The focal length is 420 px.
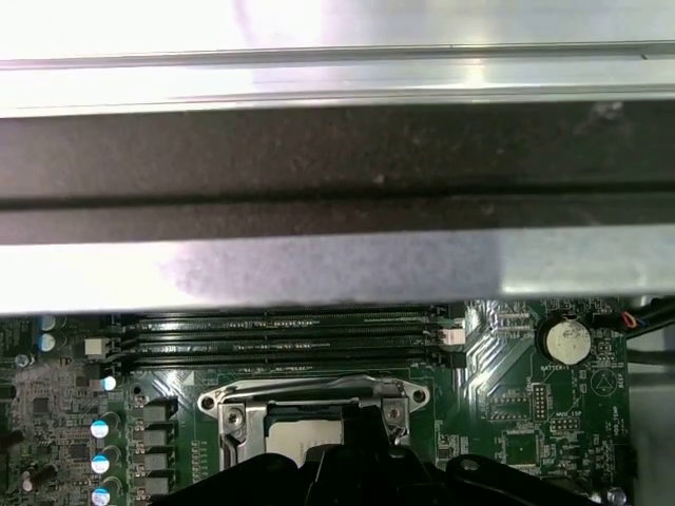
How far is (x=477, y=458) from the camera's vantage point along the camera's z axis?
0.107 metres

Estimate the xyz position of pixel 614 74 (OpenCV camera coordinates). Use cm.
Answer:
(14.3, -9.5, 21.4)

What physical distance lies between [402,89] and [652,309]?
0.533 feet

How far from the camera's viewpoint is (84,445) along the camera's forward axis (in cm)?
18.4

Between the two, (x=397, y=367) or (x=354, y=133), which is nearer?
(x=354, y=133)

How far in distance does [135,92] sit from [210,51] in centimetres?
4.3

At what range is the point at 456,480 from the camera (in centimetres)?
10.0

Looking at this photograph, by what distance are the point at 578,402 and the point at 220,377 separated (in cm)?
16.2

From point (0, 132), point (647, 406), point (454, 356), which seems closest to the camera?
point (0, 132)

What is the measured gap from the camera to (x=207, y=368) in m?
0.185

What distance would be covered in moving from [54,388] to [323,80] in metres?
0.192

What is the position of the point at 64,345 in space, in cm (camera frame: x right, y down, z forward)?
(-12.2, 3.9, 18.5)

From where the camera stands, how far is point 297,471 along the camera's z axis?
0.102 metres

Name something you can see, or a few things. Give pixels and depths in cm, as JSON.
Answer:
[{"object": "bar", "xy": [317, 385], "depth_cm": 18.3}]

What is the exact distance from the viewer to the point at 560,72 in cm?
21.3

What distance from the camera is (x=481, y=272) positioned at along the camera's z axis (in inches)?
1.55

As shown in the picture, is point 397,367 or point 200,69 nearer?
point 397,367

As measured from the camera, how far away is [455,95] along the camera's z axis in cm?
21.2
